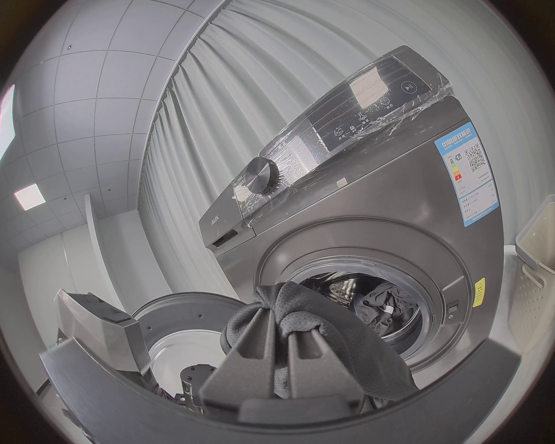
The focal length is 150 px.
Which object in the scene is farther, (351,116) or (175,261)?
(175,261)

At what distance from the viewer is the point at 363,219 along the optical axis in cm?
18.4

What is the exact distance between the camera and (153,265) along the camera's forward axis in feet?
9.722

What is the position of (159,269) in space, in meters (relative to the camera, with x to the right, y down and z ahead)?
(-2.965, 1.191, 3.021)

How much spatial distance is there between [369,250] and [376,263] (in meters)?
0.022

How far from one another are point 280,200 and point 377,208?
14.0 cm

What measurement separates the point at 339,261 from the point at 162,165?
225.4 cm

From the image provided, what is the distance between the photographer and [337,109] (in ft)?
0.510

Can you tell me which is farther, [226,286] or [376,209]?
[226,286]

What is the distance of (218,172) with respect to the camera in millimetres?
1036

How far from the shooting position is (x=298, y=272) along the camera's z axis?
0.270m

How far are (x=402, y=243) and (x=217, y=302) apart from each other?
0.375 m

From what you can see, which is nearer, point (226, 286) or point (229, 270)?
point (229, 270)

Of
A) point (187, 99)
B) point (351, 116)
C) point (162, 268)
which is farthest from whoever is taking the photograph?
point (162, 268)

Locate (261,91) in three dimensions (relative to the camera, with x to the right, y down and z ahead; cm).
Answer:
(-11.1, -84.2, 77.7)

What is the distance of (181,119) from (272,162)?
170.0 centimetres

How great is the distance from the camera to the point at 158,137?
1.554m

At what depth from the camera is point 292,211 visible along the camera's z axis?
23.3cm

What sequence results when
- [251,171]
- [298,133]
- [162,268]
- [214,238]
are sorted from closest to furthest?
1. [298,133]
2. [251,171]
3. [214,238]
4. [162,268]

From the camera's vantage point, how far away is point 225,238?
0.357m

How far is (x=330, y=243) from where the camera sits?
0.225 metres

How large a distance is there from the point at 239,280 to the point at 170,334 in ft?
0.726

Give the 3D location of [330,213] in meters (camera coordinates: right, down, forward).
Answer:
(0.073, -0.011, 0.203)
